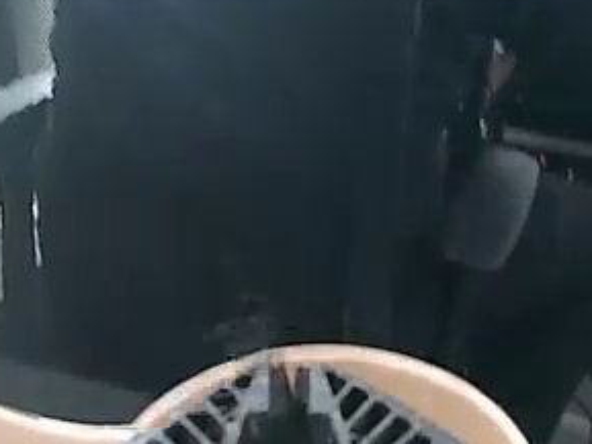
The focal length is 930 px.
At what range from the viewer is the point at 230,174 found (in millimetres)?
635

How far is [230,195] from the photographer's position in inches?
25.33

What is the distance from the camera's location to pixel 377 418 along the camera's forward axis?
120 mm

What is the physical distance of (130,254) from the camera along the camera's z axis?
69.1cm

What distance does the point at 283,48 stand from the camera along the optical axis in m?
0.578

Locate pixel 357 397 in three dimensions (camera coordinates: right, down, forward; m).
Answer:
(0.008, 0.024, 0.125)

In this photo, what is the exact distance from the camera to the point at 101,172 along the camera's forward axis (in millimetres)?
665

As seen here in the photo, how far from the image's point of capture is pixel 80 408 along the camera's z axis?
17.15 inches

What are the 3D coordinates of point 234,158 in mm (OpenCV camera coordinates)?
(-41, -43, 628)

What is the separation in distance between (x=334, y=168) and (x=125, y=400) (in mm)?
232

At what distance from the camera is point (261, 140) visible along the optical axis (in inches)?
24.24

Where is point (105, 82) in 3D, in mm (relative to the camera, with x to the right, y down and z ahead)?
(-125, -92, 624)

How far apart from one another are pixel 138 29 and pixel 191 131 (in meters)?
0.074

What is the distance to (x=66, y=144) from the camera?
0.666m
